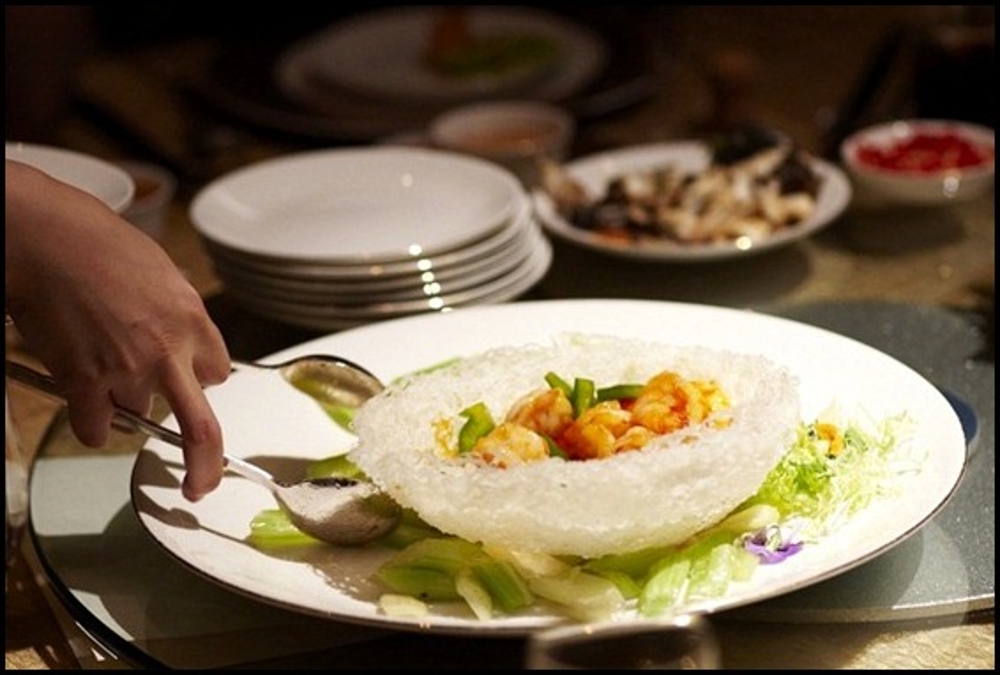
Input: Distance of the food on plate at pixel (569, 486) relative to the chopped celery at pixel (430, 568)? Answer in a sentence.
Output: From the chopped celery at pixel (430, 568) to the food on plate at pixel (569, 486) it is 2.7 in.
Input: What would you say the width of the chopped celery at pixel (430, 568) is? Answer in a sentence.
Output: The physical width of the chopped celery at pixel (430, 568) comes out to 1.0 in.
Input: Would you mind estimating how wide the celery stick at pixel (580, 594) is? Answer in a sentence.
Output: The span of the celery stick at pixel (580, 594) from edge to edge is 0.7 in.
